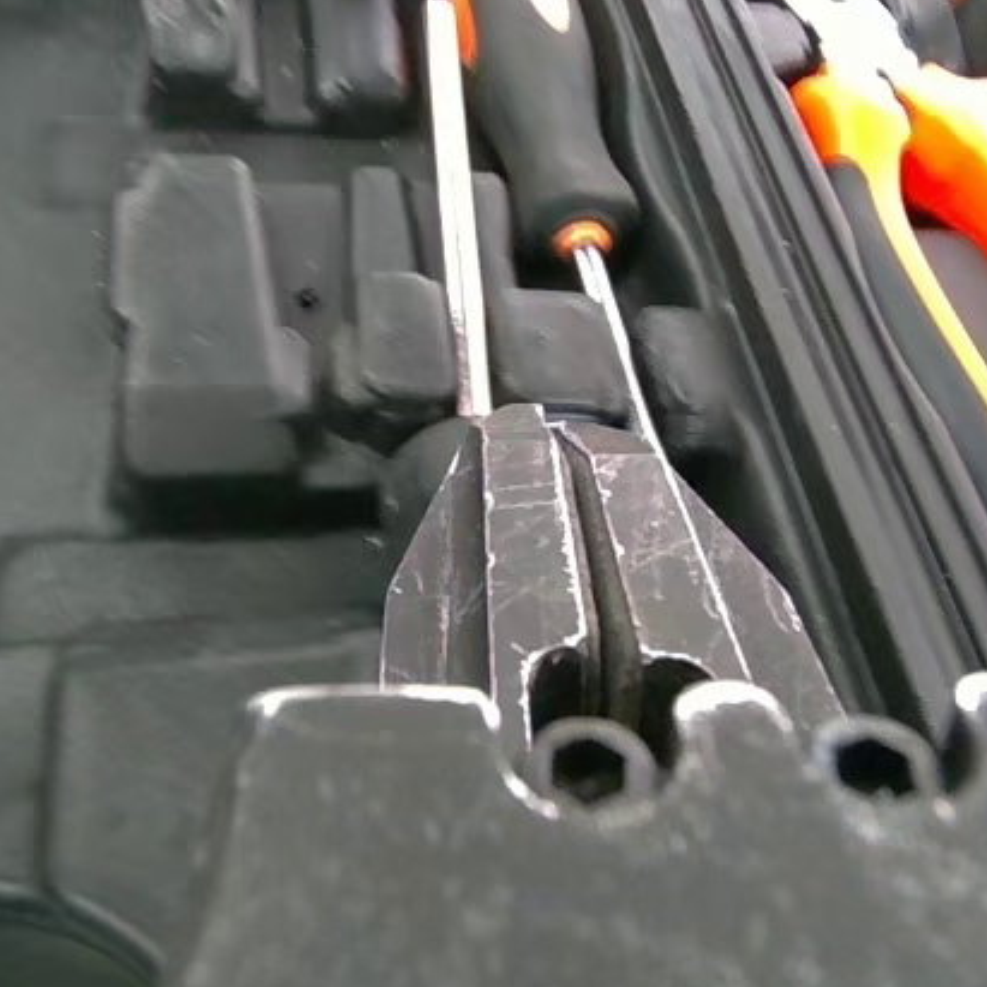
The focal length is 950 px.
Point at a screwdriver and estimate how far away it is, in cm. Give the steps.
Pixel: (527, 32)
Endpoints: (509, 190), (611, 160)
Span in pixels = √((611 - 509)² + (190 - 160)²) = 106 px
Actual span ≈ 1.8 cm
Distance = focal length × actual span / span in pixels = 950 × 1.8 / 106 = 16.1 cm
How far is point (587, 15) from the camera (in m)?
0.182
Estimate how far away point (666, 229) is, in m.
0.152
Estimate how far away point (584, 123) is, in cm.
16.1
